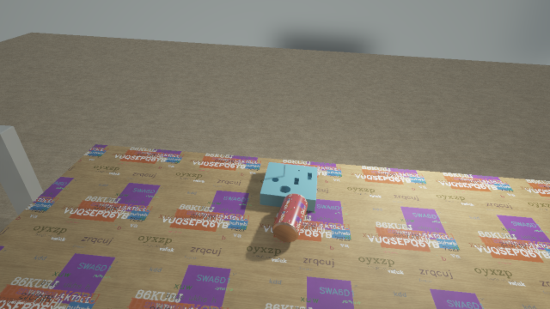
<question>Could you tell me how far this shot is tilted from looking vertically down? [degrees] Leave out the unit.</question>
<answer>57</answer>
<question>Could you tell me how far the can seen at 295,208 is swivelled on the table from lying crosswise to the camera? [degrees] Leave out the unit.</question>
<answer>74</answer>
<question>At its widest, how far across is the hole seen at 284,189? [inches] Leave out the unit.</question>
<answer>1.3</answer>
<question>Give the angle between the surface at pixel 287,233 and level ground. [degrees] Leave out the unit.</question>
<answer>90</answer>
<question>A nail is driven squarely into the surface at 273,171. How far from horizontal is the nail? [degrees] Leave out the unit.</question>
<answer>90</answer>
